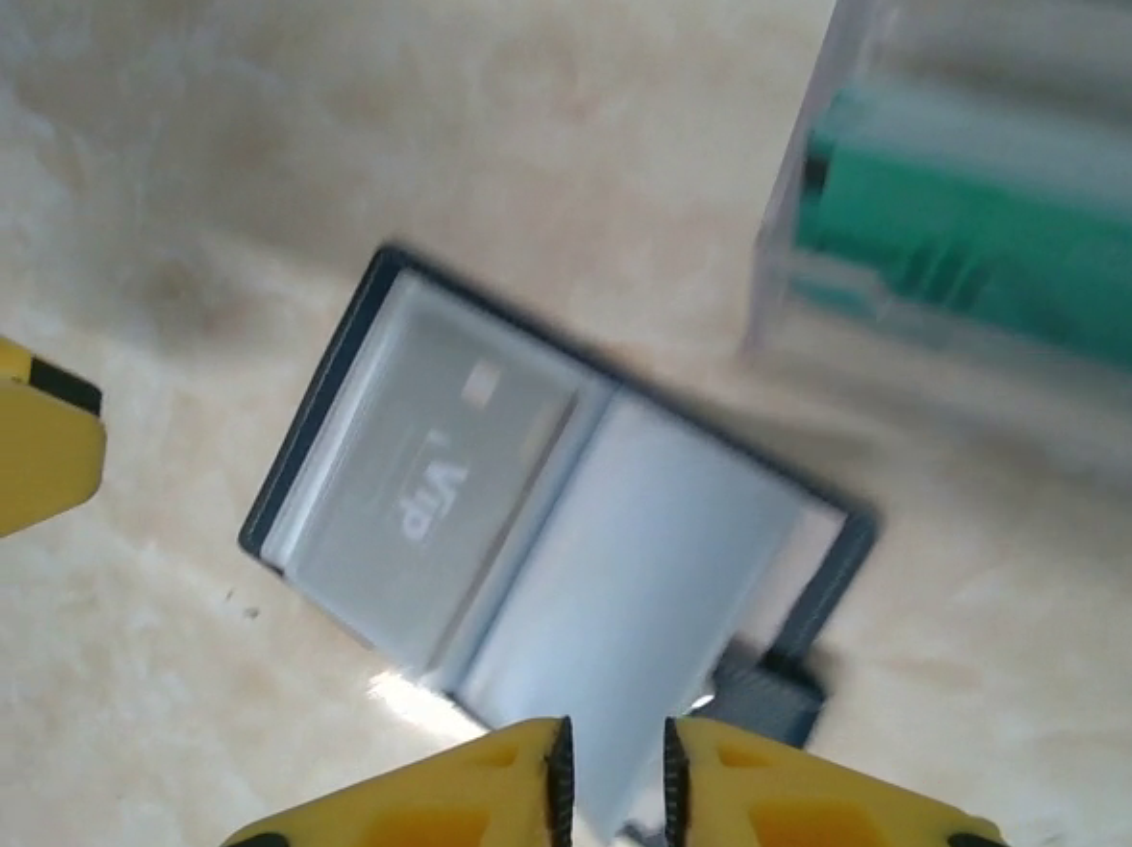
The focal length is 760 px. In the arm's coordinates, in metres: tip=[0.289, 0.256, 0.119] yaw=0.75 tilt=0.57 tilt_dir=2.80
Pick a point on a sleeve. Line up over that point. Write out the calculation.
Sleeve: pixel (635, 596)
Where the gripper would land: (726, 635)
Error right in the picture ≈ -0.023 m
Error up in the picture ≈ 0.009 m
Picture right, in the arm's axes = (cos(yaw), sin(yaw)) = (cos(0.75), sin(0.75)) = (0.732, 0.682)
Picture up, in the arm's axes = (-sin(yaw), cos(yaw)) = (-0.682, 0.732)
Move = error right * picture right + error up * picture up = -0.023 * (0.732, 0.682) + 0.009 * (-0.682, 0.732) = (-0.023, -0.009) m
Target = tip + move = (0.289, 0.256) + (-0.023, -0.009) = (0.266, 0.247) m
Length of the move = sqrt((-0.023)^2 + (-0.009)^2) = 0.025 m
Lined up before moving (within 0.02 m)? 0.025 >= 0.02, so no
